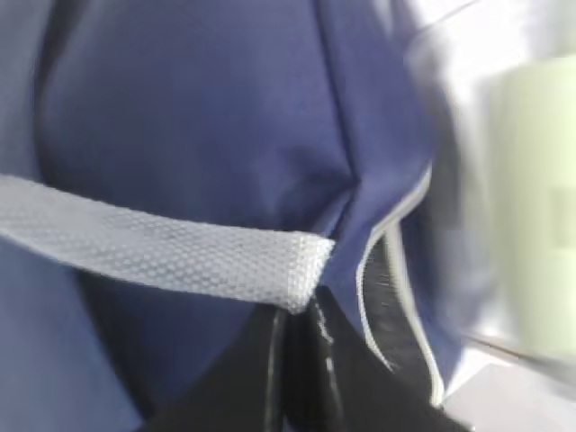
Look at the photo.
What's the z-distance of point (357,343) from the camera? 88 millimetres
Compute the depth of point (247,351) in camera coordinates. 84 millimetres
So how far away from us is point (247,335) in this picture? 90 millimetres
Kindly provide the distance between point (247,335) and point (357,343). 22 millimetres
